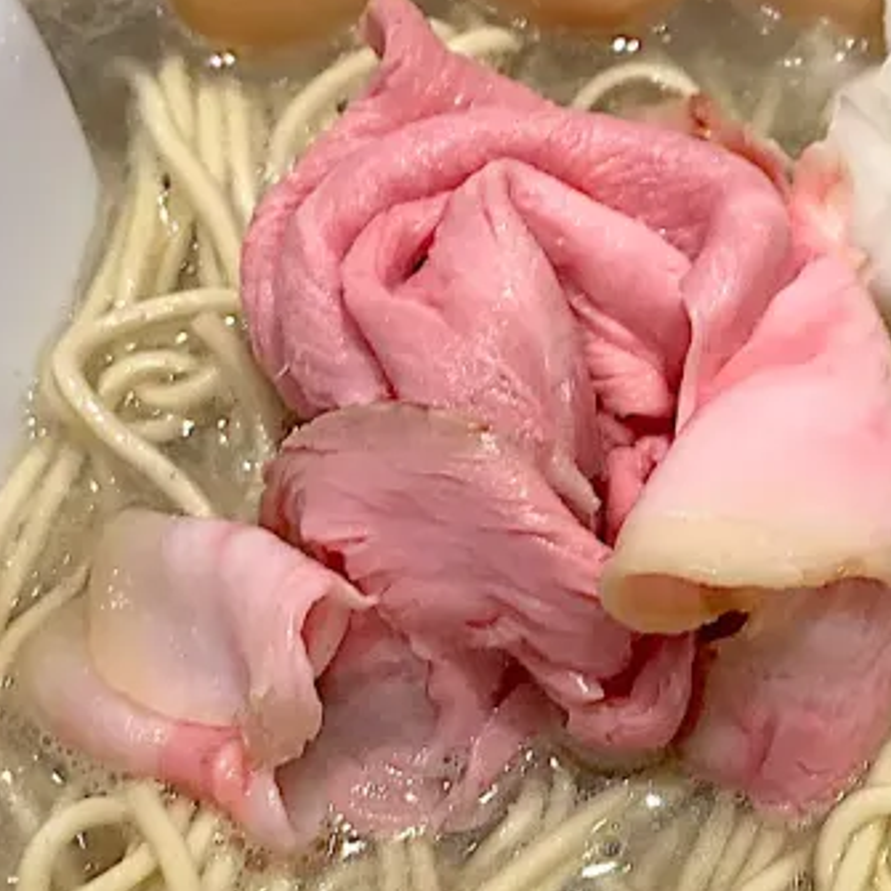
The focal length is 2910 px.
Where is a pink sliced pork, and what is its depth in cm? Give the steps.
Pixel: (525, 480)
Opposite edges: (89, 751), (860, 267)
Size in pixels = sqrt((860 - 89)^2 + (751 - 267)^2) = 910 px
Real size: about 8.0 cm
Distance = focal length * real size / size in pixels = 2910 * 8.0 / 910 = 25.6 cm
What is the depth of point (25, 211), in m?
0.28
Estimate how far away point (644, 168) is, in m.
0.27
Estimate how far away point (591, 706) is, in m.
0.25
